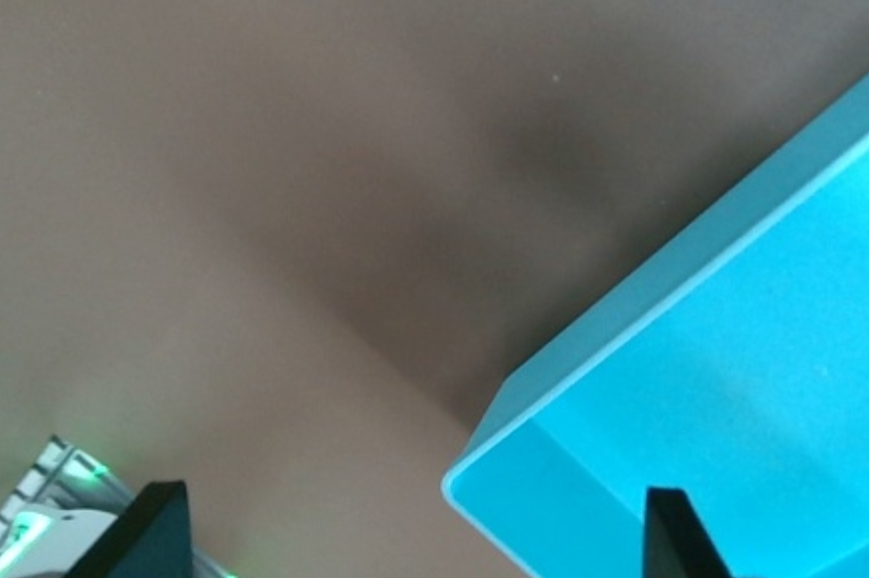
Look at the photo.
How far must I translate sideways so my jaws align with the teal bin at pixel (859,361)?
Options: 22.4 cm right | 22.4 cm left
22.4 cm right
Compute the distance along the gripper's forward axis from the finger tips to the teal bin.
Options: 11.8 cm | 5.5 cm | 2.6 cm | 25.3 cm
25.3 cm
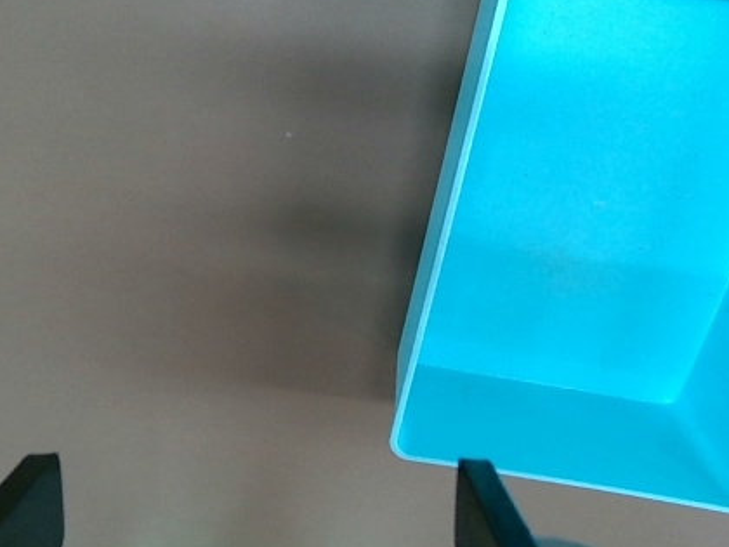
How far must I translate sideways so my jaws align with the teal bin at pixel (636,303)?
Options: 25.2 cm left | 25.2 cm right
25.2 cm right
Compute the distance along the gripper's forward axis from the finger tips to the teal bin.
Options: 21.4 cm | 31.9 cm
31.9 cm
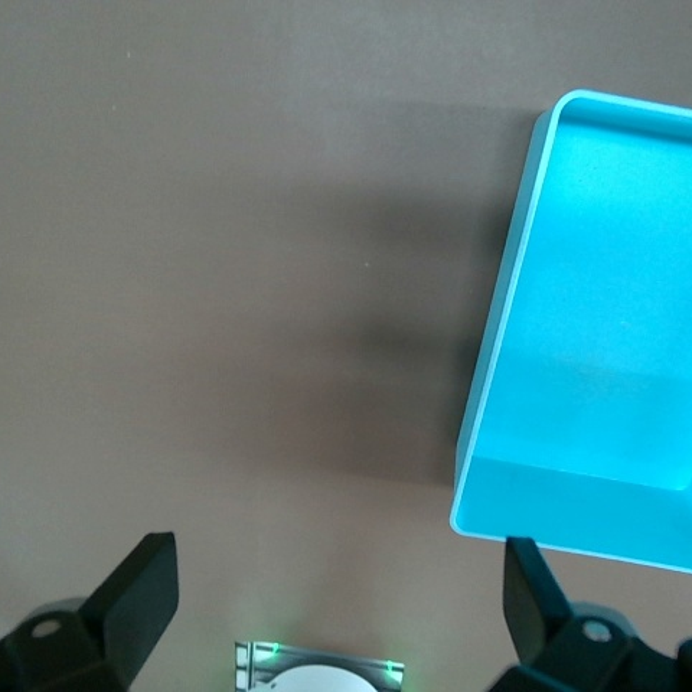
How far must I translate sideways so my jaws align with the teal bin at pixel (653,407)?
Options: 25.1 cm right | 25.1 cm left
25.1 cm right
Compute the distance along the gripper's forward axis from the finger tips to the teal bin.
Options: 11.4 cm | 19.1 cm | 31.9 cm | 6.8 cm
31.9 cm
